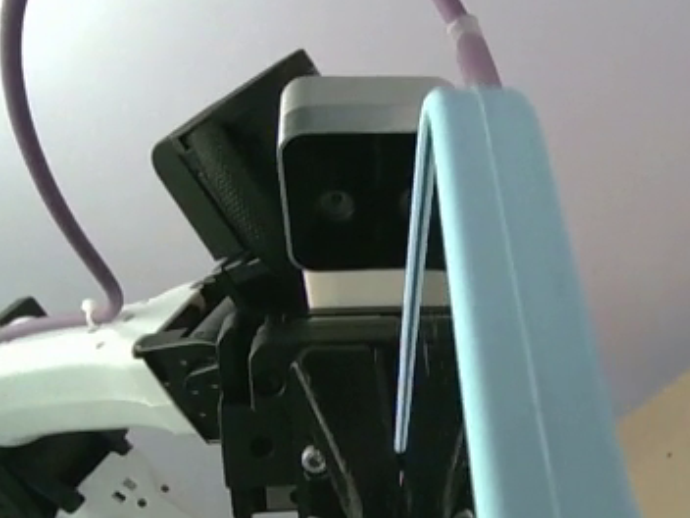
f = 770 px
### How far is the pale blue phone case at (543,483) away from the spot at pixel (46,77)? In centimeters, please. Format: JSON
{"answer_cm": 77.0}

### How far is the spot at pixel (12,191) away from the spot at pixel (298,169)? In centimeters, please. Format: JSON
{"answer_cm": 67.9}

### How far is the spot at pixel (28,464) away from the spot at pixel (167,208)? In centimeters, please. Format: JSON
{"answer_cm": 33.4}

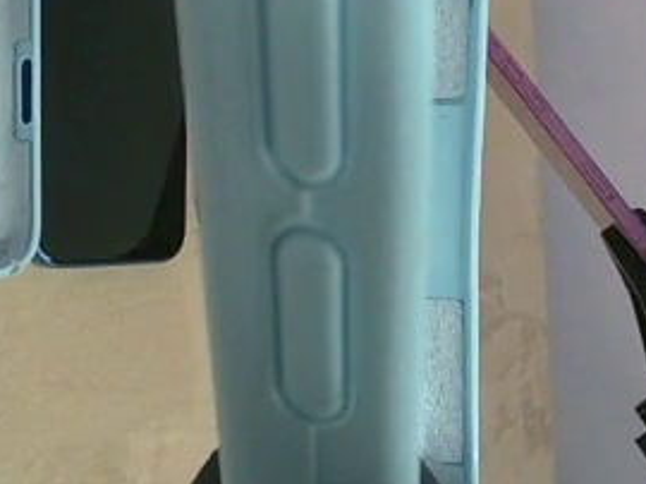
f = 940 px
### How far is the light-blue silicone case at (324,185) away from the spot at pixel (575,92)? In centimeters, please. Format: JSON
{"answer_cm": 76.9}

### How far is the spot at pixel (142,339) away from the spot at pixel (132,295)? In centimeters, please. Format: JSON
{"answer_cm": 1.6}

### How far is the spot at pixel (553,439) away from the spot at pixel (515,161)? In centimeters, please. Format: JSON
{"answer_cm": 22.5}

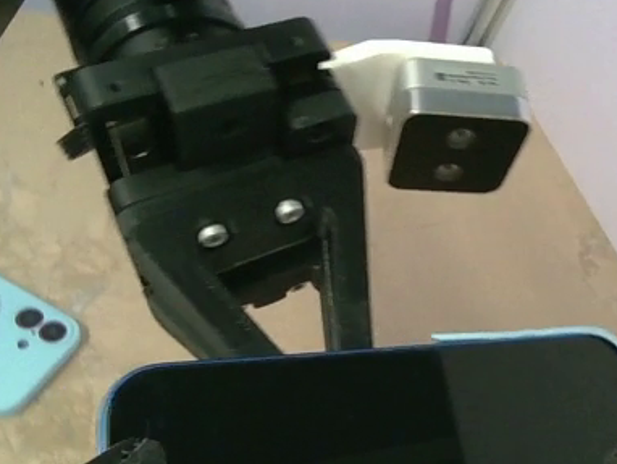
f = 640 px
### How far is the spot at pixel (152,73) away from the spot at pixel (606,110)? In centimeters, please. Format: JSON
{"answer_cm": 60.9}

### How far is the spot at pixel (99,42) away from the spot at pixel (470,175)? In centimeters, please. Format: JSON
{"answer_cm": 12.4}

### How far is the spot at pixel (575,380) away from the spot at pixel (33,71)? In centimeters, please. Format: JSON
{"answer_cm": 54.9}

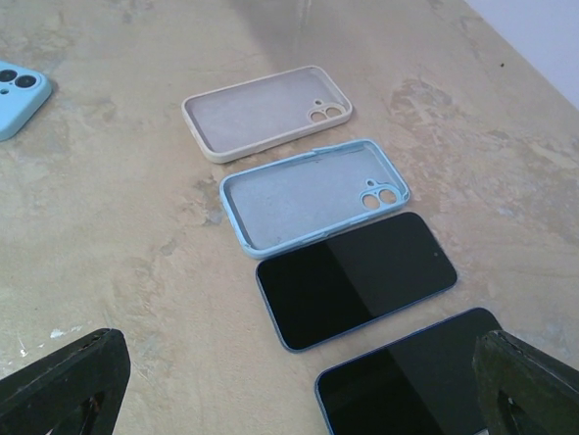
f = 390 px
### How far is the light blue phone case at (9,82) away from the bare black phone at (355,278)? In centimeters, please. Format: JSON
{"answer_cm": 33.3}

### How far is the empty white case at (264,112) away from the empty light blue case at (313,194)? In centimeters, please. Format: JSON
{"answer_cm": 10.1}

### How far is the spot at pixel (120,430) away from the spot at pixel (158,342)? In centimeters, please. Format: JSON
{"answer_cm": 5.3}

